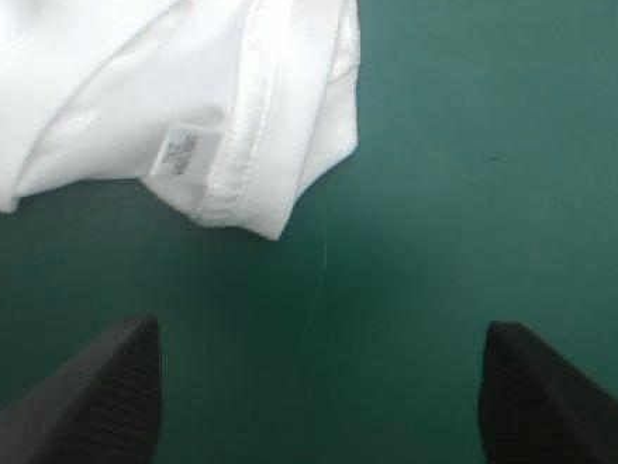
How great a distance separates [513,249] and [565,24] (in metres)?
0.07

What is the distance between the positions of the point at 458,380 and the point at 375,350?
0.092ft

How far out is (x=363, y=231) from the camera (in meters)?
0.22

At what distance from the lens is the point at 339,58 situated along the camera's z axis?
0.669 ft

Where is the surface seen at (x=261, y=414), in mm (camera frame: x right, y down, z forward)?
(-15, 56, 220)

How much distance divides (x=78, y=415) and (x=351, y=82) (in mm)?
144

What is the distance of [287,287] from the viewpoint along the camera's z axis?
0.22m

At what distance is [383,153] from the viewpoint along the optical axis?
8.47 inches

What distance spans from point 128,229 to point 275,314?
0.170ft

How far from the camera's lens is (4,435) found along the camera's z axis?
3.27 inches

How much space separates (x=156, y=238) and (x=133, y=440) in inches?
4.36

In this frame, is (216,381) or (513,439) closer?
(513,439)

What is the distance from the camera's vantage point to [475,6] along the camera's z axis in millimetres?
213

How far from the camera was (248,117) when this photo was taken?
0.18m

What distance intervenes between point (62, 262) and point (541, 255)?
148 millimetres

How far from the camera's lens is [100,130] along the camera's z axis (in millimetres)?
191

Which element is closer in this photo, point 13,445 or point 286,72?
point 13,445

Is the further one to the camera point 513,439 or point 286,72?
point 286,72

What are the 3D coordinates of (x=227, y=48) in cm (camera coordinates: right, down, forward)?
(-2.3, -5.1, 18.9)

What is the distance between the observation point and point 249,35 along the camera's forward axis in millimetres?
191

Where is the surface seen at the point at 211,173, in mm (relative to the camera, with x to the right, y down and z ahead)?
(-26, -15, 182)
